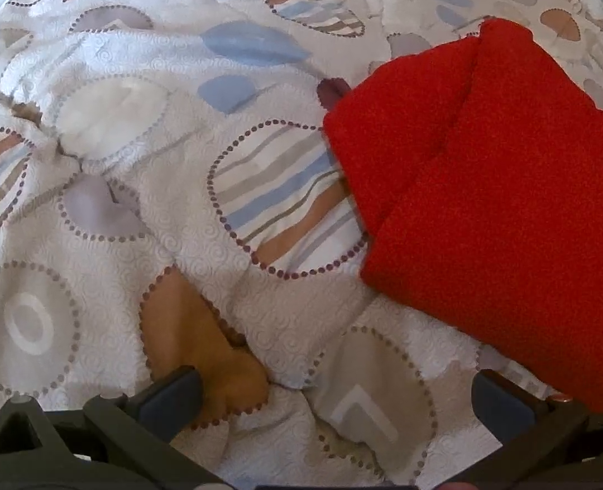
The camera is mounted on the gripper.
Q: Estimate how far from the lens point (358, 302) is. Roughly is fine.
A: It's roughly 17 cm from the lens.
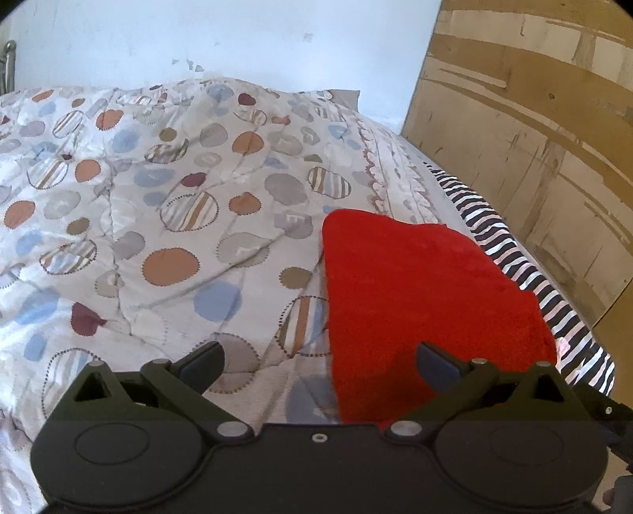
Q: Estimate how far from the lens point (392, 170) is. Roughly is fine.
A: It's roughly 58 cm from the lens.
